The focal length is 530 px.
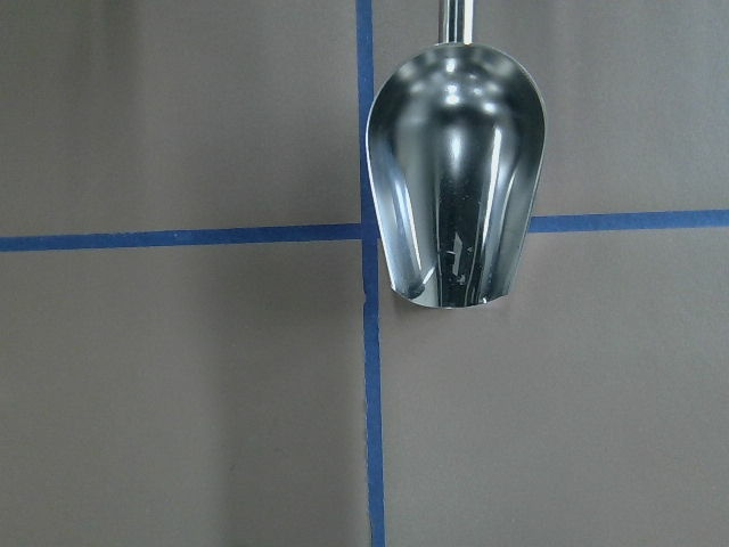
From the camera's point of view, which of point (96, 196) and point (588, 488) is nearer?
point (588, 488)

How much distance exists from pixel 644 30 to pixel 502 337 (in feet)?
0.668

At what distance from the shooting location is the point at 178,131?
13.55 inches

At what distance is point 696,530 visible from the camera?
315 mm

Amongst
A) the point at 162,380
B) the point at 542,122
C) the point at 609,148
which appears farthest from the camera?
the point at 162,380

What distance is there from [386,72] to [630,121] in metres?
0.151

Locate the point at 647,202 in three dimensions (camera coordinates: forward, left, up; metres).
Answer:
(0.316, -0.169, 0.042)

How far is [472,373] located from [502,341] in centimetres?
2.7

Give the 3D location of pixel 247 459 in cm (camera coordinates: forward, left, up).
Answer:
(34.1, 7.7, -12.2)

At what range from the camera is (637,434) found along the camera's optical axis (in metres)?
0.318

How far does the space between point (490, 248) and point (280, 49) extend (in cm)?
18.4

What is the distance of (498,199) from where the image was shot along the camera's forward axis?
295 mm

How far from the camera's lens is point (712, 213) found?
0.312 meters

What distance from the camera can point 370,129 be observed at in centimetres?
29.4

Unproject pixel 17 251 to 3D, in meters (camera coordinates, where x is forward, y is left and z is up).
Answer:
(0.356, 0.236, 0.014)

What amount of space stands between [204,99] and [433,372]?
0.750ft

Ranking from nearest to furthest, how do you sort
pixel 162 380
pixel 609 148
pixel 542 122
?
pixel 542 122, pixel 609 148, pixel 162 380

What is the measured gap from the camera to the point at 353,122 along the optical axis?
334 millimetres

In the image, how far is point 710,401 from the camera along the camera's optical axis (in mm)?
314

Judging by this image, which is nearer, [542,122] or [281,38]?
[542,122]

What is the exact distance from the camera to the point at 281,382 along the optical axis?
1.112 feet

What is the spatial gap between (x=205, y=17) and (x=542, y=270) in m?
0.269
